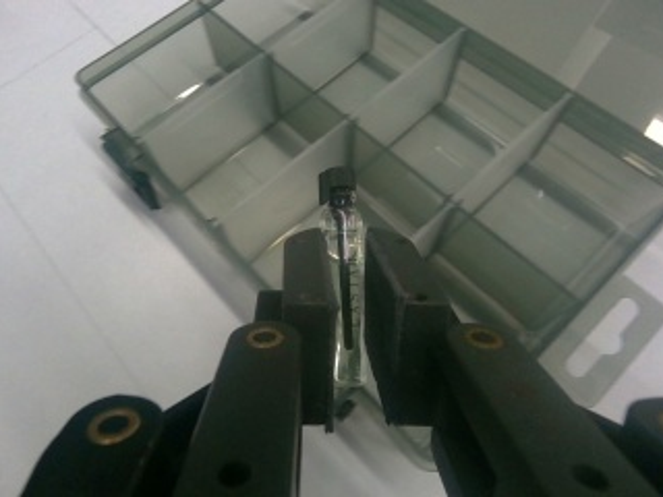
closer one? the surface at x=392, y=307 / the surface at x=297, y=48 The surface at x=392, y=307
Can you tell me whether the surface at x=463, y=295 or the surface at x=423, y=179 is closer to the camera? The surface at x=423, y=179
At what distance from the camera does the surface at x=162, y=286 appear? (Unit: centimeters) Around 18.1 cm
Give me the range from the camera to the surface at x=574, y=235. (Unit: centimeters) Around 18.7 cm
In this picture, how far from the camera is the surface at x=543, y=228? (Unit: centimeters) Around 18.8 cm
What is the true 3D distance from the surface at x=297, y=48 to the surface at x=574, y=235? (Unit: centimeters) Around 13.8 cm
